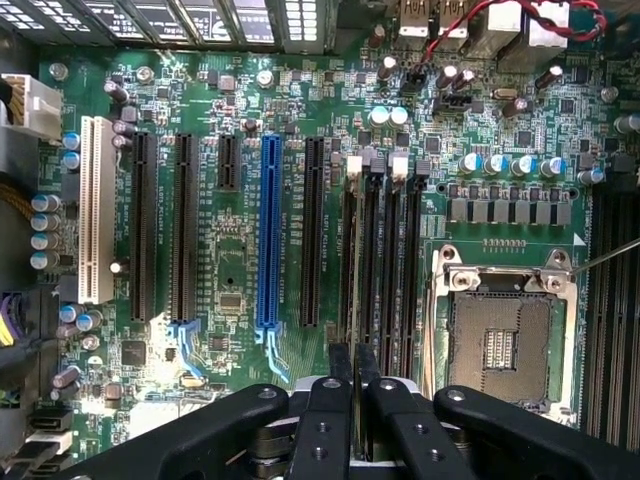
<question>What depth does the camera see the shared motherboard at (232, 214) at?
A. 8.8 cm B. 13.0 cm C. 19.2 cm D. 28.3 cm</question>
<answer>C.</answer>
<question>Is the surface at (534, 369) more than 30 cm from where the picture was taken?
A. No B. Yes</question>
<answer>A.</answer>
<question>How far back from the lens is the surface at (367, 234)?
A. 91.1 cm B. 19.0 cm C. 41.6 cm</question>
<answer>B.</answer>
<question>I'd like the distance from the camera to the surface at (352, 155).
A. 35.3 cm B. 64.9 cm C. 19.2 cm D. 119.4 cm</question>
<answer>C.</answer>
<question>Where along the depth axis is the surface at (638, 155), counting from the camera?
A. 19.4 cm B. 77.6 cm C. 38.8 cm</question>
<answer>A.</answer>
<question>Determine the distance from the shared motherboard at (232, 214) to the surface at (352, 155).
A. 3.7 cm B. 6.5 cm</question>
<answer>B.</answer>
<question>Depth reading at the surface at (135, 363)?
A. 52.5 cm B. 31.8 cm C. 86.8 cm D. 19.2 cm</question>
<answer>D.</answer>
